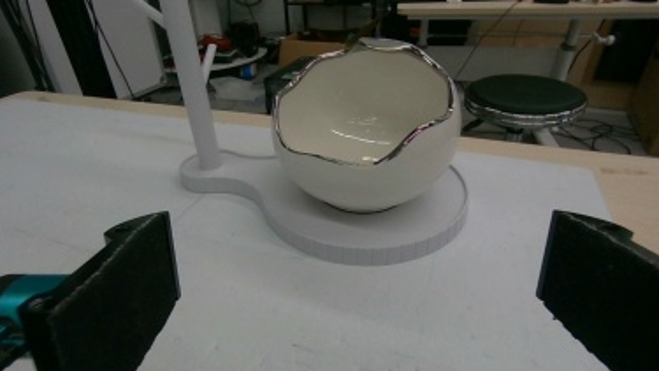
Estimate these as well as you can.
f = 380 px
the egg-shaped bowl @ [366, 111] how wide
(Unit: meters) 0.126 meters
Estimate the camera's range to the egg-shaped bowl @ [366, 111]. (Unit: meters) 0.321 meters
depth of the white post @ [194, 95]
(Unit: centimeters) 31.9 centimeters
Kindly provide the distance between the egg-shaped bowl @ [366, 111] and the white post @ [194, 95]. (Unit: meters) 0.145 meters
